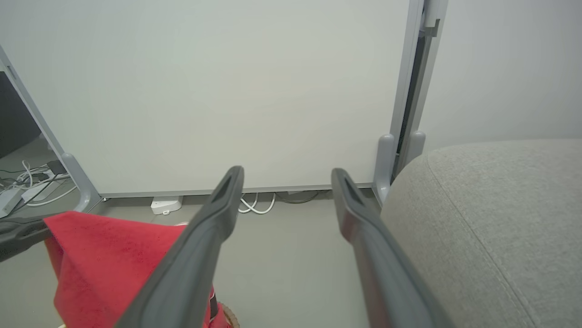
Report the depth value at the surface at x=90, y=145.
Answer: The distance between the lens and the surface at x=90, y=145 is 63.8 centimetres.
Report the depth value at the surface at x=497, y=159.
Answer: The distance between the lens and the surface at x=497, y=159 is 27.2 centimetres.
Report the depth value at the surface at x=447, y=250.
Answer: The distance between the lens and the surface at x=447, y=250 is 22.3 centimetres.
